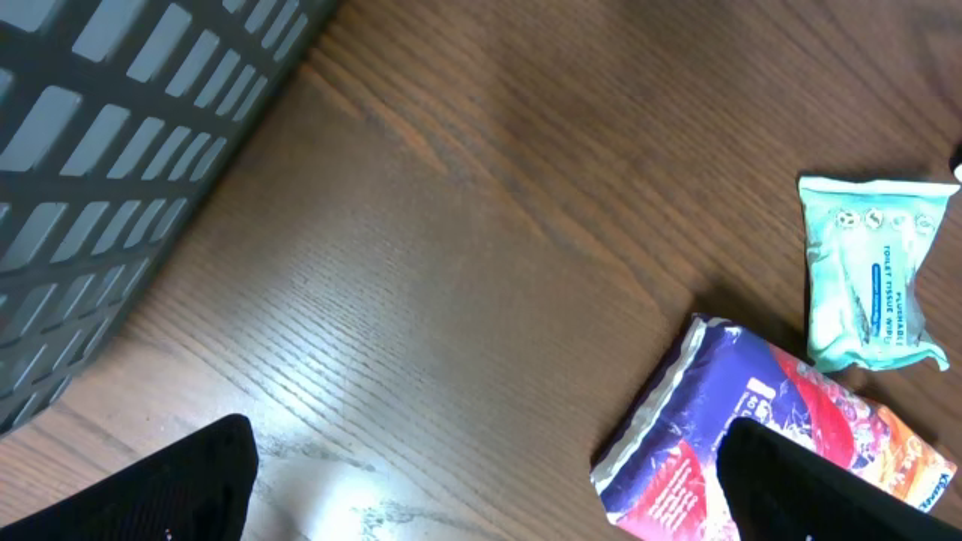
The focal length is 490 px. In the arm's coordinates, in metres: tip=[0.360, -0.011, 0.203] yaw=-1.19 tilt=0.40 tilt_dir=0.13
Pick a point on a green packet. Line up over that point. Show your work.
Green packet: pixel (874, 220)
Spot straight below the gripper: (447, 301)
Gap right in the picture ≈ 0.255 m
Gap up in the picture ≈ 0.053 m
Picture right, in the arm's axes = (cos(yaw), sin(yaw)) = (cos(-1.19), sin(-1.19)) = (0.372, -0.928)
Picture up, in the arm's axes = (-sin(yaw), cos(yaw)) = (0.928, 0.372)
Move = gap right × picture right + gap up × picture up = 0.255 × (0.372, -0.928) + 0.053 × (0.928, 0.372) = (0.144, -0.217) m
New position = tip + move = (0.360, -0.011) + (0.144, -0.217) = (0.504, -0.228) m
Length of the move = √(0.144² + (-0.217)²) = 0.260 m
Lined up before the move (within 0.02 m)? 0.260 ≥ 0.02, so no
